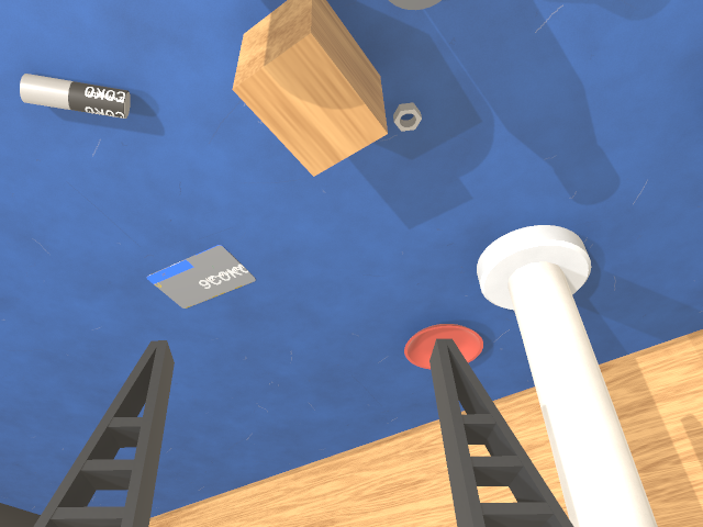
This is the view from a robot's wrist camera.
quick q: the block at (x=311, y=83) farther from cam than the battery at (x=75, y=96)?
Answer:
No.
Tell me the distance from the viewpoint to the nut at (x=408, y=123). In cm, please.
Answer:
Around 39.4 cm.
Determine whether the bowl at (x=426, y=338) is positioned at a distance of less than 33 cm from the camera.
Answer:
No.
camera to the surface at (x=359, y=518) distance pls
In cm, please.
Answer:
Somewhere near 76.4 cm.
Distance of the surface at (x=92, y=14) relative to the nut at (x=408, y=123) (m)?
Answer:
About 0.210 m.
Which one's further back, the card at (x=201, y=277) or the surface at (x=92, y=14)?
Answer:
The card at (x=201, y=277) is farther.
